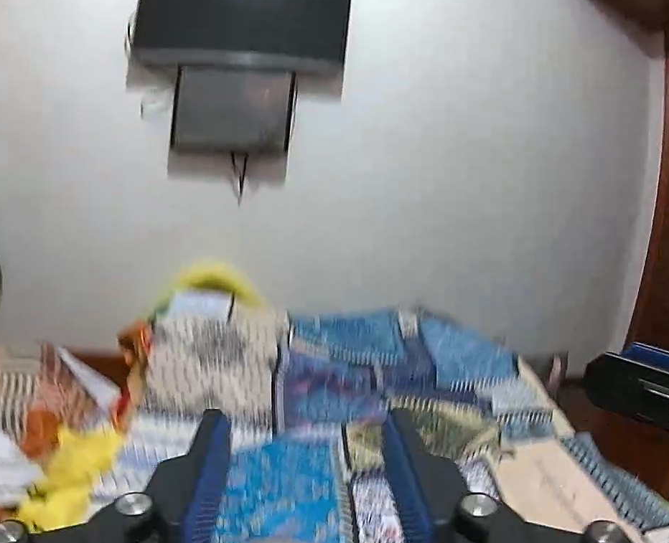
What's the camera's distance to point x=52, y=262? Looks like 4.6 feet.
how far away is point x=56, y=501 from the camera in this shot Depth: 1.3 feet.
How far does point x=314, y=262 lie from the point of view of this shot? Looks like 5.4 feet.
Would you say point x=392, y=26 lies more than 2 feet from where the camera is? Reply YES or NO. YES
